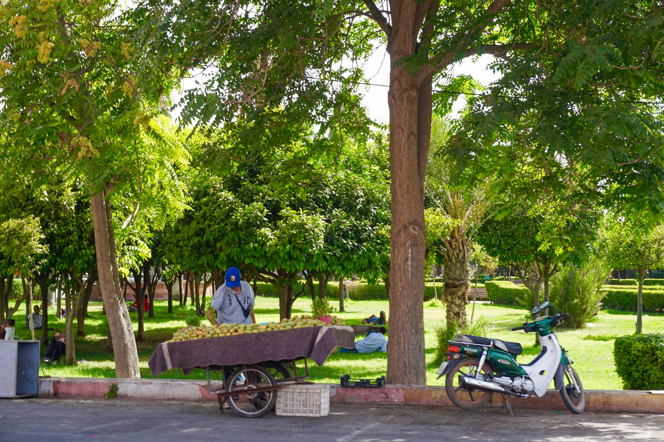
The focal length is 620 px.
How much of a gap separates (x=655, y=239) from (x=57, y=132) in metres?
21.9

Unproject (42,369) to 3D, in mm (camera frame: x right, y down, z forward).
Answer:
(-7448, 3826, 15914)

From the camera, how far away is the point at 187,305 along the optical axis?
4531cm

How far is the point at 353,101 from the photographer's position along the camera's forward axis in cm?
1173

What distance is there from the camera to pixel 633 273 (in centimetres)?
7631

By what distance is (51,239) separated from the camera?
56.2 feet

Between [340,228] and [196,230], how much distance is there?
3.97 m

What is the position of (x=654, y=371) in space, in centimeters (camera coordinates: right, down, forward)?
(459, 214, 880)

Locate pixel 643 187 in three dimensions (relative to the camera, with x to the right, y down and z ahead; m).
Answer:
(4.14, -0.44, 8.21)

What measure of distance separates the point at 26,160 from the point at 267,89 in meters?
4.24

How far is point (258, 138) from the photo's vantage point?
999cm

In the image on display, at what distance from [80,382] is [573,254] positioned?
14.2 m

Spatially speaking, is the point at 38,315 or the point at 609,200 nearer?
the point at 609,200

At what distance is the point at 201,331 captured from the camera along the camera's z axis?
296 inches

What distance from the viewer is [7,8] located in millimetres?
10008

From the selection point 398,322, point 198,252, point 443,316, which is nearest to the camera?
point 398,322

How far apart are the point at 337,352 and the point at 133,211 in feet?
28.7

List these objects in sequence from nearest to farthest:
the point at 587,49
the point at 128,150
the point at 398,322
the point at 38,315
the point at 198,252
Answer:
the point at 587,49 < the point at 398,322 < the point at 128,150 < the point at 198,252 < the point at 38,315

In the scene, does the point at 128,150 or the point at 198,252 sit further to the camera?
the point at 198,252

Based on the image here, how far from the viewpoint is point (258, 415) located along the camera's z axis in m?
7.42

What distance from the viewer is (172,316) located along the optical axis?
34.1 meters

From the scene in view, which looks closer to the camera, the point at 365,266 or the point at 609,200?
the point at 609,200

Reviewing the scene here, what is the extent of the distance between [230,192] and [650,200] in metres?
11.7
